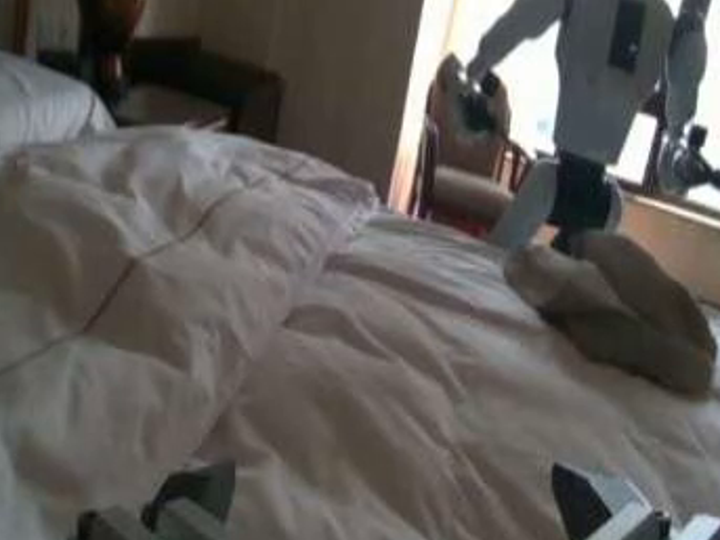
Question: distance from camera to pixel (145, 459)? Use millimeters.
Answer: around 637 mm

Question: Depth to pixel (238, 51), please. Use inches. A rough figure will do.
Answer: around 140 in

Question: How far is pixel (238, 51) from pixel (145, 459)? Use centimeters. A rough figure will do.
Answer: around 311 cm

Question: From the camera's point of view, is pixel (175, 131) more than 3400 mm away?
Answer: no

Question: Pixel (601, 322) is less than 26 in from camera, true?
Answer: no

